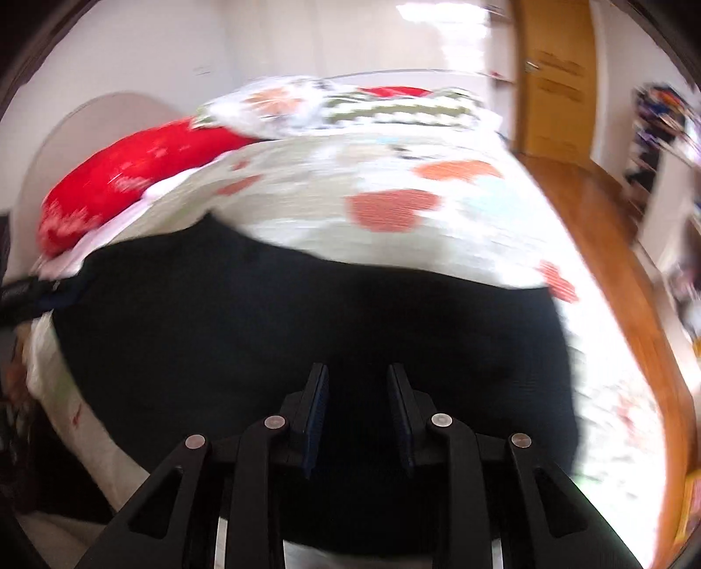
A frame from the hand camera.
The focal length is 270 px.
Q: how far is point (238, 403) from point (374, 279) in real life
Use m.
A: The 3D distance between point (374, 279) and point (238, 403) comes to 0.108 m.
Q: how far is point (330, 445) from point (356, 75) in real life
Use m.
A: The 3D distance between point (356, 75) and point (330, 445) comes to 2.276 m.
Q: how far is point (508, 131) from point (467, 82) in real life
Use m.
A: The 3D distance between point (467, 82) and point (508, 131) comes to 0.816 m.
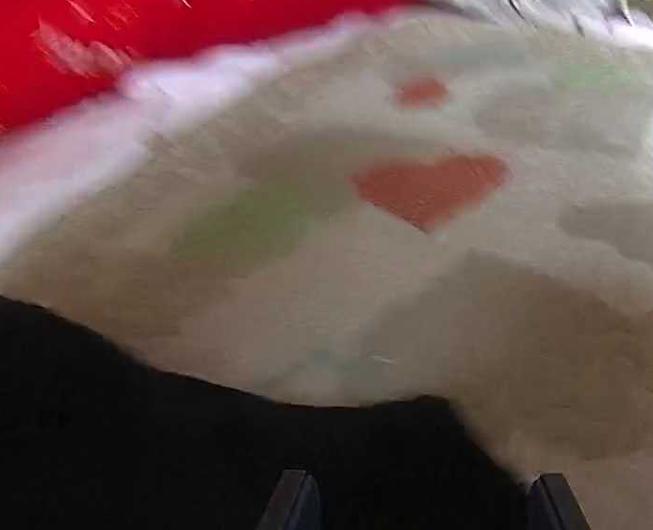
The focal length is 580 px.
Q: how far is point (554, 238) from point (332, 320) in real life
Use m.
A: The 3D distance between point (332, 320) and point (554, 238) comes to 0.114 m.
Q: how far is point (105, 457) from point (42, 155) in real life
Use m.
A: The 3D distance between point (42, 155) and point (105, 457) comes to 0.558 m.
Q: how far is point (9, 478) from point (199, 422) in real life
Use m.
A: The 3D distance between point (199, 422) and point (9, 478) comes to 0.086 m.
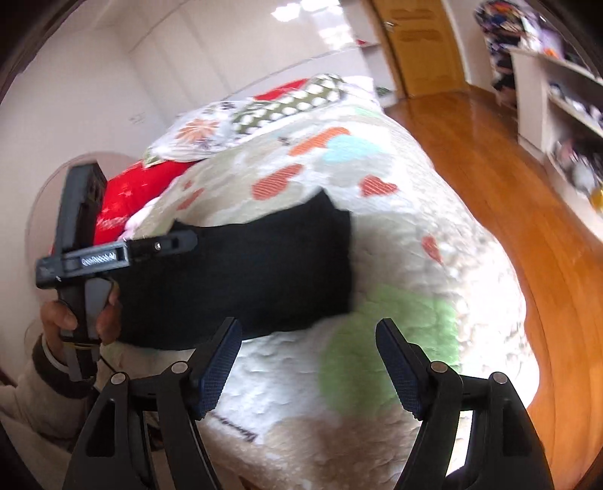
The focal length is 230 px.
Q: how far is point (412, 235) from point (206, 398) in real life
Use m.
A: The 3D distance between point (206, 398) and point (412, 235) comes to 0.187 m.
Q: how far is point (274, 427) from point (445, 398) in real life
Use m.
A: The 3D distance between point (445, 398) and point (274, 427) comes to 0.119 m.
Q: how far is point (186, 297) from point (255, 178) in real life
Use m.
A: The 3D distance between point (255, 178) and point (186, 297) comes to 0.247 m.
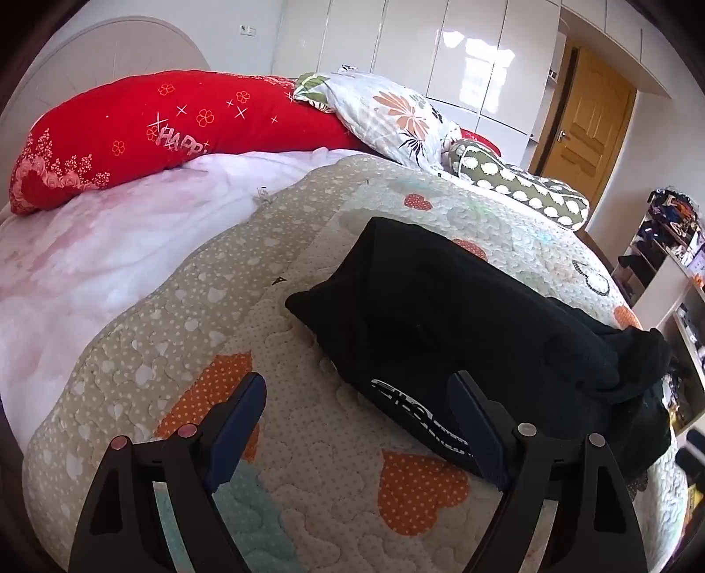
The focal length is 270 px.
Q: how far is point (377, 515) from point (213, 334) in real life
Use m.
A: The 3D distance between point (213, 334) and point (377, 515) comes to 0.170 m.
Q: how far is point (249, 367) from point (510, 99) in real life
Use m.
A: The 3D distance between point (510, 99) and point (249, 367) comes to 2.241 m.
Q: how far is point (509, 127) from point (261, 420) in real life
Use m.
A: The 3D distance between point (261, 420) and point (509, 127) comes to 2.247 m.
